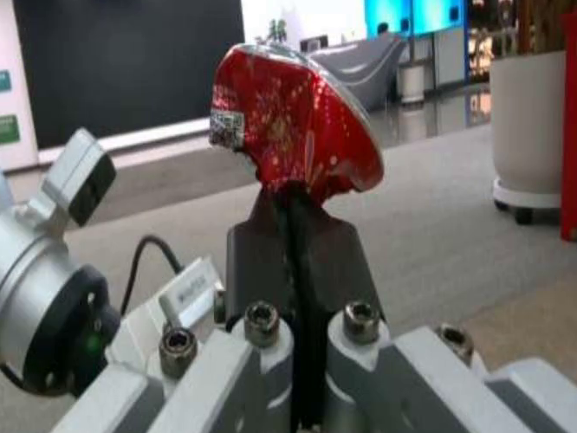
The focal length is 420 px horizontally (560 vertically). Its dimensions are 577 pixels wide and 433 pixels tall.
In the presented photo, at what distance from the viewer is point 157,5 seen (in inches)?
220.39

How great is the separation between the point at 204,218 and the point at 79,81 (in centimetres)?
401.2

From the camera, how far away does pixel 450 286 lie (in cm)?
132.9

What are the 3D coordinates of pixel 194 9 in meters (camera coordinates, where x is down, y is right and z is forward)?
(-2.200, -1.348, 5.772)

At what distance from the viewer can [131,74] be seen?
5494mm

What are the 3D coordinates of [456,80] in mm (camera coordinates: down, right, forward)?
(-1285, 2076, 5434)

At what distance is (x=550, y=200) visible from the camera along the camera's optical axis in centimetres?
164.3

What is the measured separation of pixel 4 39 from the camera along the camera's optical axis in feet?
16.183

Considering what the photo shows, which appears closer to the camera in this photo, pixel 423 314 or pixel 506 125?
pixel 423 314

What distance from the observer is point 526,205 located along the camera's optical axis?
5.505ft

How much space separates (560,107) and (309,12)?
478.0cm

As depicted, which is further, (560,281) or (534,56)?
(534,56)

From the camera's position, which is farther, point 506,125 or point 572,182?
point 506,125

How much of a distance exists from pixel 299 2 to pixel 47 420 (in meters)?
5.676

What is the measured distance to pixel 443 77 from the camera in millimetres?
5433

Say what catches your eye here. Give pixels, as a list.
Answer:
- crumpled wrapper [294, 123]

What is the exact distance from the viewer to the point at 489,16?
17.886ft

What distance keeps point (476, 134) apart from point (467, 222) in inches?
78.18
